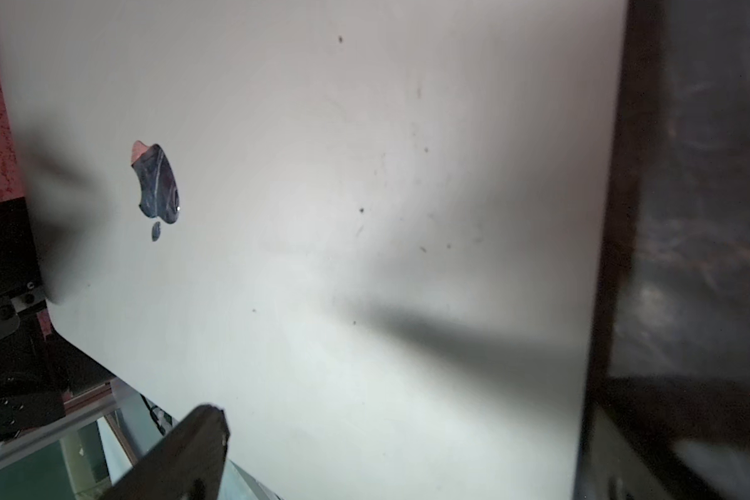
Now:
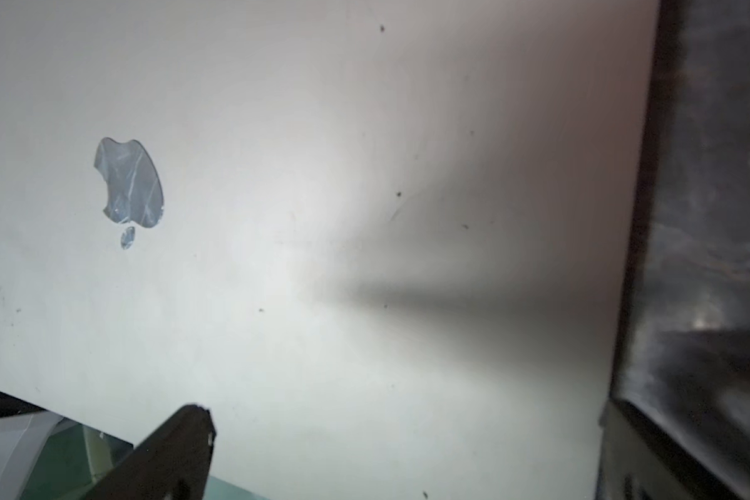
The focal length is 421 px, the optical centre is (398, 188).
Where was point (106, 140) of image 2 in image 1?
moved
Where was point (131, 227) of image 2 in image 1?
moved
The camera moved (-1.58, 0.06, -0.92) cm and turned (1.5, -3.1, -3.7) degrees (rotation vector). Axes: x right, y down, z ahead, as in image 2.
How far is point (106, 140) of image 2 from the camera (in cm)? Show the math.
Same point in image 1: it moved, so can't triangulate
Depth by eye ≈ 14.5 cm
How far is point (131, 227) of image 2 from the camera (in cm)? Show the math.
Same point in image 1: it moved, so can't triangulate
Depth by eye ≈ 14.8 cm
